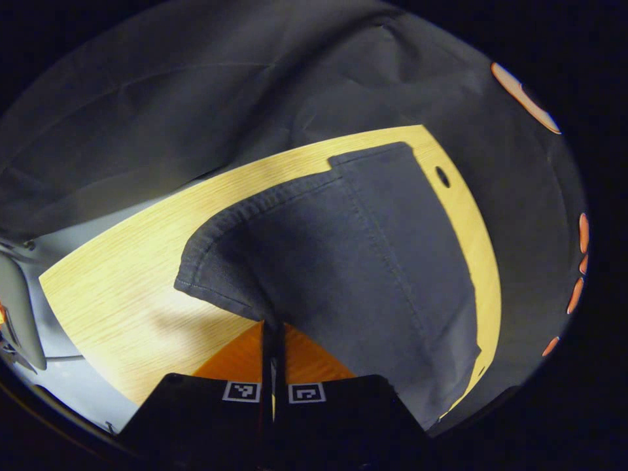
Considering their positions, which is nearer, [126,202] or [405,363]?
[405,363]

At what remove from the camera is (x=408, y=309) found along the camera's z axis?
224 millimetres

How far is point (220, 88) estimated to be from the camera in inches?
14.31

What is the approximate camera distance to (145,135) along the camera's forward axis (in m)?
0.35

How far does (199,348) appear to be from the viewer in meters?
0.12

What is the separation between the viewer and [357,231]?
0.703ft

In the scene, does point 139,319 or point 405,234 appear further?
point 405,234

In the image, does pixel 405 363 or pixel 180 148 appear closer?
pixel 405 363

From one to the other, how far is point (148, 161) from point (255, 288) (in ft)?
2.04

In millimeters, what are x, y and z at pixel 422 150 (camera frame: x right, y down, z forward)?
(249, -207, 383)

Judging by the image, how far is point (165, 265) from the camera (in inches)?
4.85

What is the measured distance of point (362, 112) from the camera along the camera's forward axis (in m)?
0.56

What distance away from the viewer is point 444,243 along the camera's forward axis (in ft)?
1.00

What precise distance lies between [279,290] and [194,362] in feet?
0.33

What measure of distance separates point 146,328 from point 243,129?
0.70 m

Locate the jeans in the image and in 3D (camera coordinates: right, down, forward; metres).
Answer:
(353, 261), at (0.040, 0.029, 0.202)

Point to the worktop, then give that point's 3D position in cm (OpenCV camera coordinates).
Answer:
(118, 307), at (-14.2, 6.2, 9.6)

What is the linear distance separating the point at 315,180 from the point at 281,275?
0.11 m

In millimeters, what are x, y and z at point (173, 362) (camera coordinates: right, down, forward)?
(-102, 112, 105)
